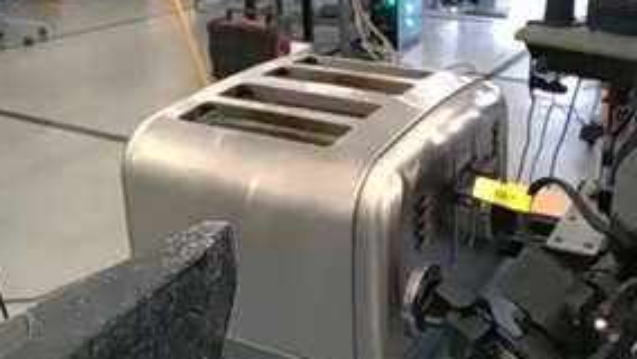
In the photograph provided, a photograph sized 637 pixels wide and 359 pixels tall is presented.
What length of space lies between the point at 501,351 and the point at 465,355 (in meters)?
0.024

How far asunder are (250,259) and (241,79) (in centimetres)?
18.9

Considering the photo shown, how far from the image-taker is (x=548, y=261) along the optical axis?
402mm

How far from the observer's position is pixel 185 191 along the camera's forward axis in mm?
577

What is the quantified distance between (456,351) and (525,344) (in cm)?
5.8

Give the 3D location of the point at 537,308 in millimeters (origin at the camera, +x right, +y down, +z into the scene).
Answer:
(121, 71, 392)

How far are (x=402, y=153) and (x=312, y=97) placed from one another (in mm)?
131

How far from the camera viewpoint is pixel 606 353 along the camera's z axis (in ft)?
1.321

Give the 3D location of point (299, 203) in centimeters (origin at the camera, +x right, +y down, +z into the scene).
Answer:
(-1.1, 1.6, 52.4)

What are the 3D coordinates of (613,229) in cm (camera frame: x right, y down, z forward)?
(16.2, 2.8, 38.1)

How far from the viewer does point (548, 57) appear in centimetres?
115.8

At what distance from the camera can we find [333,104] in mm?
626

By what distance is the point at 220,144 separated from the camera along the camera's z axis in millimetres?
565

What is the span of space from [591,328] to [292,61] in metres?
0.442

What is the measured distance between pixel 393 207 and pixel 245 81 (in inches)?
8.74

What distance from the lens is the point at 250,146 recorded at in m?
0.554

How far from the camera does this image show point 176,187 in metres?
0.580

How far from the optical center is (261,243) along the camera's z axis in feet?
1.807
